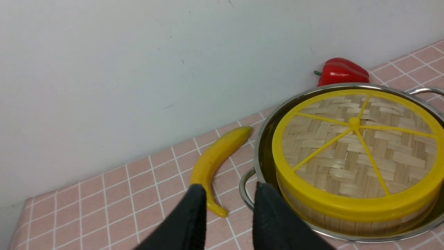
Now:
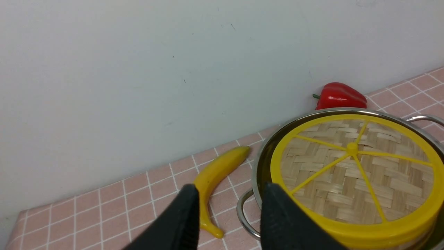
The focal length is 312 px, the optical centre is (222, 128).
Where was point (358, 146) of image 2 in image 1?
[361, 120]
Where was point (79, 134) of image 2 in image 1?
[79, 120]
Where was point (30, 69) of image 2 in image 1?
[25, 55]
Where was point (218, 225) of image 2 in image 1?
[222, 205]
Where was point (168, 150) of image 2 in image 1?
[169, 134]
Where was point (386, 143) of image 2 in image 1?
[389, 117]
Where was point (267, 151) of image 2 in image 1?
[268, 130]
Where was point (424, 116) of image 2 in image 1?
[427, 88]
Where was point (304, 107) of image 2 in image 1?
[306, 84]
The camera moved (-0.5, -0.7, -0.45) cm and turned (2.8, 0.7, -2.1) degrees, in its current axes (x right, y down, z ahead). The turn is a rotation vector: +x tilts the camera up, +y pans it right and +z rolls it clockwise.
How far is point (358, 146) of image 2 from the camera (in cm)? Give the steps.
Match in image 1: (361, 120)
Lens distortion: small
Corrected for the turn = (361, 120) rotated by (-2.8, -0.7, 2.1) degrees = (356, 140)
Shift in y = 140 − 146 = -6 px, too small to triangulate
Depth by eye ≈ 42.9 cm
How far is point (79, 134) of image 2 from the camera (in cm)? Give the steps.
Match in image 1: (79, 120)
Lens distortion: small
Corrected for the turn = (79, 120) rotated by (-2.8, -0.7, 2.1) degrees = (75, 130)
Shift in x = 75 − 79 = -4 px, too small to triangulate
Depth by eye ≈ 53.1 cm
